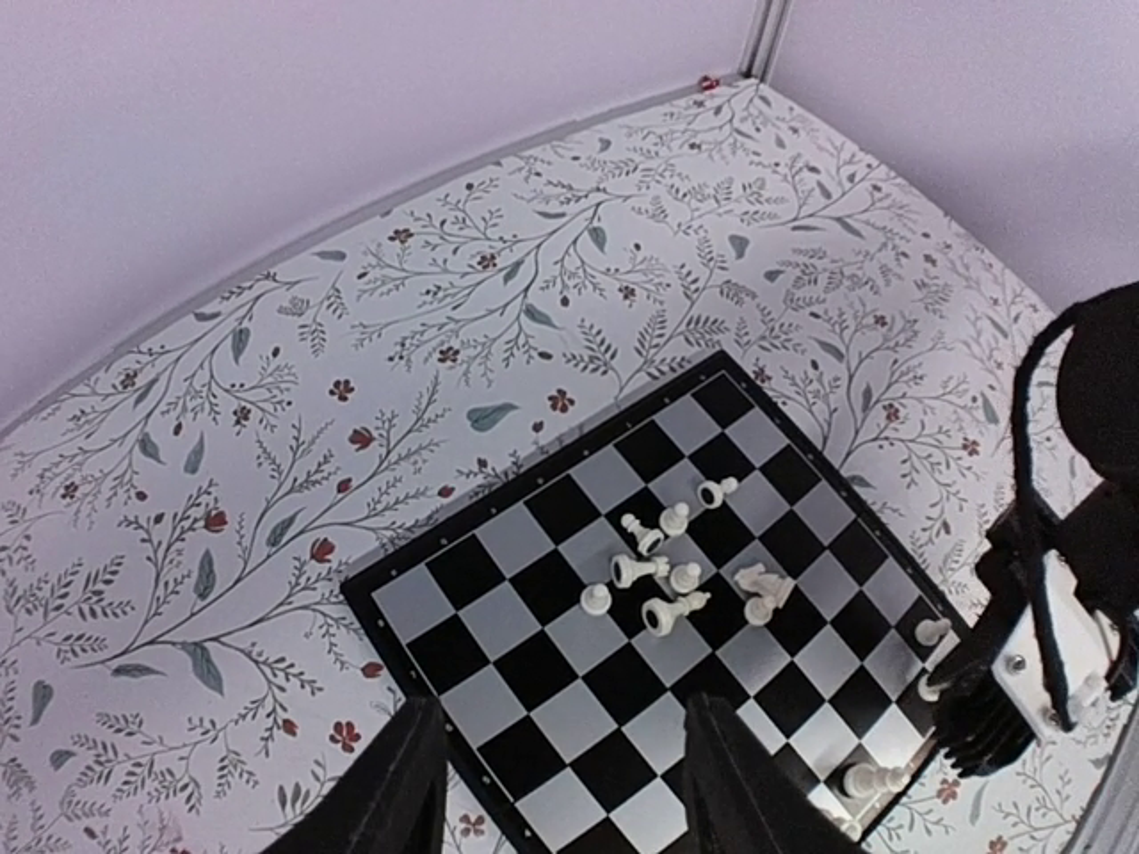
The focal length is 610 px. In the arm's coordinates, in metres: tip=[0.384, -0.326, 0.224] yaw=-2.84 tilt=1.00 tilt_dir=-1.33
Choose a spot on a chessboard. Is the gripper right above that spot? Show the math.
Chessboard: pixel (563, 698)
Where the gripper would land: (528, 742)
Offset right in the image: about 0.017 m
Offset up in the image: about 0.023 m
Image right, in the arm's axes = (cos(yaw), sin(yaw)) = (cos(-2.84), sin(-2.84)) = (-0.955, -0.297)
Image up, in the arm's axes = (-sin(yaw), cos(yaw)) = (0.297, -0.955)
Move = offset right * image right + offset up * image up = 0.017 * (-0.955, -0.297) + 0.023 * (0.297, -0.955) = (-0.009, -0.027) m
Target = tip + move = (0.384, -0.326) + (-0.009, -0.027) = (0.375, -0.353) m
Distance to move = sqrt((-0.009)^2 + (-0.027)^2) = 0.028 m
Lined up (within 0.02 m)? 0.028 >= 0.02, so no
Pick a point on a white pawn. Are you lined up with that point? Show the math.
White pawn: pixel (659, 612)
Where the gripper would land: (528, 742)
Offset right in the image: about 0.063 m
Offset up in the image: about 0.063 m
Image right, in the arm's axes = (cos(yaw), sin(yaw)) = (cos(-2.84), sin(-2.84)) = (-0.955, -0.297)
Image up, in the arm's axes = (-sin(yaw), cos(yaw)) = (0.297, -0.955)
Move = offset right * image right + offset up * image up = 0.063 * (-0.955, -0.297) + 0.063 * (0.297, -0.955) = (-0.041, -0.079) m
Target = tip + move = (0.384, -0.326) + (-0.041, -0.079) = (0.343, -0.405) m
Distance to move = sqrt((-0.041)^2 + (-0.079)^2) = 0.089 m
Lined up (within 0.02 m)? 0.089 >= 0.02, so no
